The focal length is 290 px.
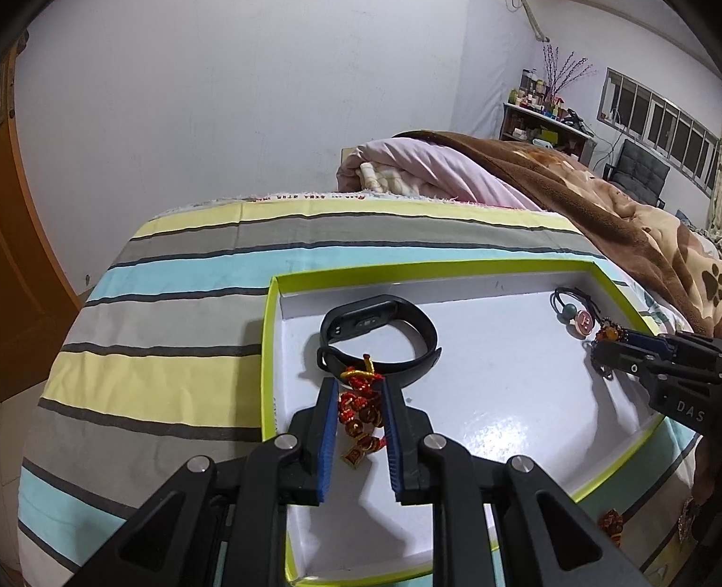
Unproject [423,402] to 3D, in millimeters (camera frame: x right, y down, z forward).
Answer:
(32, 55, 138)

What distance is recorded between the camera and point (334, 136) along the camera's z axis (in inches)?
45.65

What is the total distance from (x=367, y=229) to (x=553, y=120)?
223.5 centimetres

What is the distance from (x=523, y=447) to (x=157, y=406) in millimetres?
199

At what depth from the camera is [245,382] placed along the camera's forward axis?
0.142m

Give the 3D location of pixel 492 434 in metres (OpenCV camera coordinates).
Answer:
(0.068, 0.071, 0.125)

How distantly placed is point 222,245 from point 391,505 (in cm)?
23.4

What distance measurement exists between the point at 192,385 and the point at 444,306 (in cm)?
16.4

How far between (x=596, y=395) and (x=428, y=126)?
1670mm

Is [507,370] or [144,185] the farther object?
[144,185]

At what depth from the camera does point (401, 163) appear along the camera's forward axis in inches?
21.09

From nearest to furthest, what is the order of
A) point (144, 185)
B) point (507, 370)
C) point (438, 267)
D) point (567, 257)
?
point (507, 370)
point (438, 267)
point (567, 257)
point (144, 185)

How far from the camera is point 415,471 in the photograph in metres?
0.063

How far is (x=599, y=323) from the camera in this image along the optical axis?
0.192m

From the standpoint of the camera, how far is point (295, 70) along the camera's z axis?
864 millimetres

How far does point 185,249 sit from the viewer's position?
8.99 inches

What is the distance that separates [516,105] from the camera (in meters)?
1.663

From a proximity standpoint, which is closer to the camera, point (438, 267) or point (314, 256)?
point (438, 267)

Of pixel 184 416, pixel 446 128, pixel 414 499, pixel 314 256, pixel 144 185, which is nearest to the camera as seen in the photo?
pixel 414 499

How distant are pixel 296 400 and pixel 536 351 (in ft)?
0.504

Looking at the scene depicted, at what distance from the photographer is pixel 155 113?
65.9cm

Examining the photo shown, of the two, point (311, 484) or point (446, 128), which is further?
point (446, 128)

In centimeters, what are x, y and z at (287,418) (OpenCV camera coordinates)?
(-3.5, 5.9, 12.6)
